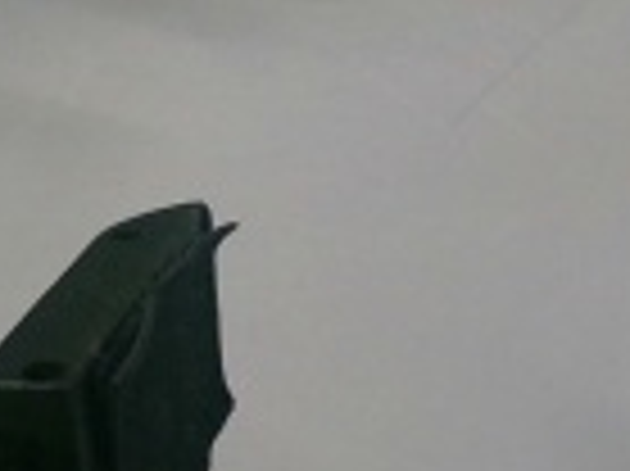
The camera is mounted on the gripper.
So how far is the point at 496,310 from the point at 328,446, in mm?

46

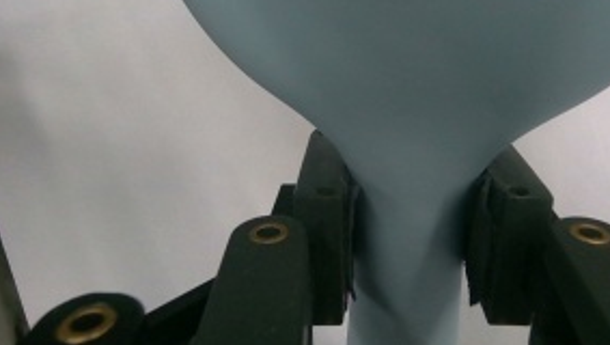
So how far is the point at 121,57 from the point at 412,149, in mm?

189

